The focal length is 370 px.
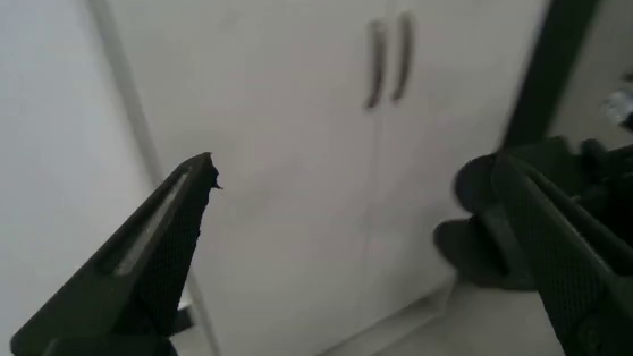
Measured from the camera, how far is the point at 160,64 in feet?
0.762

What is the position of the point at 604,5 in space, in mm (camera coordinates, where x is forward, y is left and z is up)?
(498, -397, 239)

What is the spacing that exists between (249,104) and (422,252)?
1.216ft

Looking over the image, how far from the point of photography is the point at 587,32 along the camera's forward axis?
51.3 centimetres

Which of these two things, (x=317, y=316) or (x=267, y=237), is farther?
(x=317, y=316)

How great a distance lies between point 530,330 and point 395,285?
1.337 feet

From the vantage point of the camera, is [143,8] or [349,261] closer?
[143,8]

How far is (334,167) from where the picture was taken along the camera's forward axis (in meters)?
0.356

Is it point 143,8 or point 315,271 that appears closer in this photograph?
point 143,8

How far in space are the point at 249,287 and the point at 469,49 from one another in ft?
1.088

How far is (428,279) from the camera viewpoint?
2.019 feet

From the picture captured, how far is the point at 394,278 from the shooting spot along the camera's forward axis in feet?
1.794

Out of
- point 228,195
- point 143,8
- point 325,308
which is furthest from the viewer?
point 325,308

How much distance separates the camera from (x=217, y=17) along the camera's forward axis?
0.237m

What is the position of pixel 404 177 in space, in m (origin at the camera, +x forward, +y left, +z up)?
(0.417, -0.098, 0.001)

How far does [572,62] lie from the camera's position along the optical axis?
0.536m

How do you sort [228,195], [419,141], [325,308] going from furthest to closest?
[325,308]
[419,141]
[228,195]

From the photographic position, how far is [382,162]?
38.7 cm

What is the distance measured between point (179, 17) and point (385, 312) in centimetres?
52.4

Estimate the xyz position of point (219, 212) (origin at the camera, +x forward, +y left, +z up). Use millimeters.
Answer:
(314, 82, -29)

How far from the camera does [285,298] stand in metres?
0.433

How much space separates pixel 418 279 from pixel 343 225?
25.1 centimetres
